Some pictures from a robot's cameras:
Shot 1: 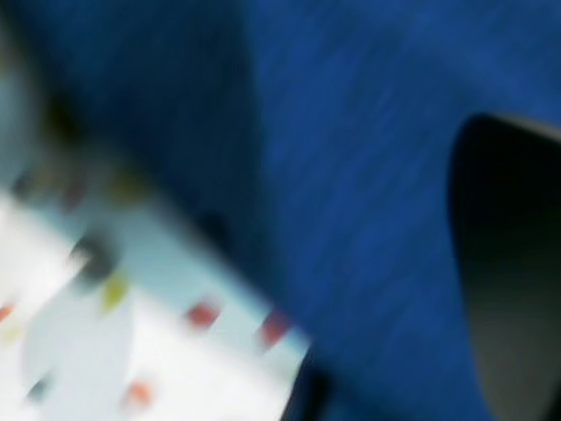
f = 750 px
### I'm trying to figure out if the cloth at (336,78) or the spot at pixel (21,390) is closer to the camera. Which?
The spot at pixel (21,390)

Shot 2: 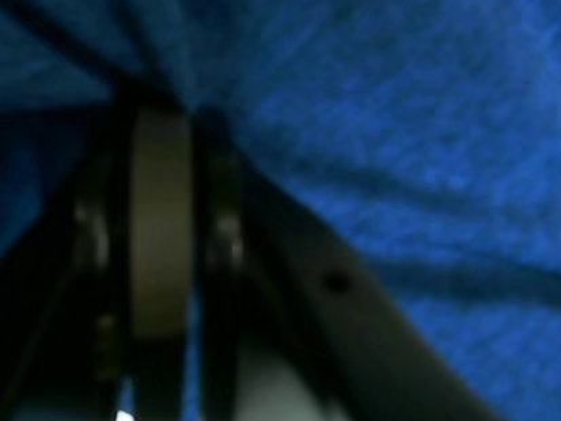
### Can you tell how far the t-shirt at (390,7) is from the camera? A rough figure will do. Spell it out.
Twelve centimetres

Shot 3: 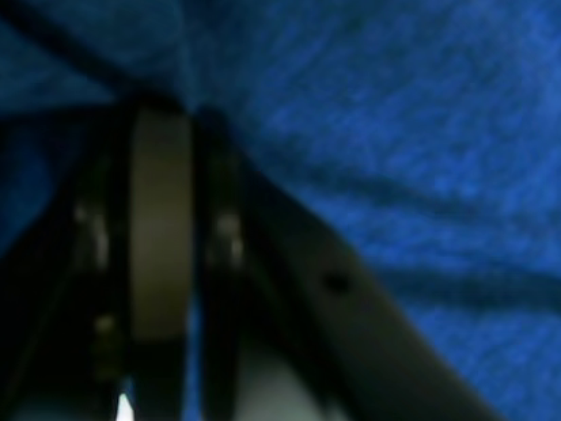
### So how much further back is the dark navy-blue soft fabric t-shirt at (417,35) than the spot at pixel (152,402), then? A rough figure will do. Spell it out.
Five centimetres

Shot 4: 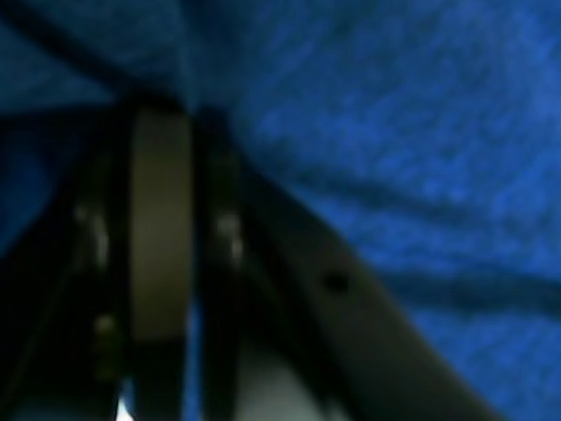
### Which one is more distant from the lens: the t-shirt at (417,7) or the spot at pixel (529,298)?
The spot at pixel (529,298)

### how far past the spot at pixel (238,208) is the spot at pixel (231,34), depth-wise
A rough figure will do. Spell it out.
Four centimetres

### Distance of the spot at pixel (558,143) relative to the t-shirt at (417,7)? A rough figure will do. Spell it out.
Four centimetres

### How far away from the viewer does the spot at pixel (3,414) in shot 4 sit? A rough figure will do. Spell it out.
Six centimetres

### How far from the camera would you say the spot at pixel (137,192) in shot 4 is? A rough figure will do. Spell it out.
Nine centimetres

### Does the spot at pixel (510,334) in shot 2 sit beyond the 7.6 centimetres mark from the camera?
Yes

